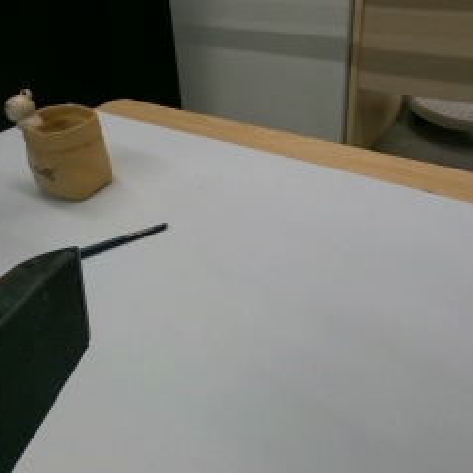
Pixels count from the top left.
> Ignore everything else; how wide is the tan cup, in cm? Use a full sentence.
The tan cup is roughly 7.3 centimetres across.
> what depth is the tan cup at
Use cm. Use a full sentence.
The camera depth at the tan cup is 40.9 centimetres.
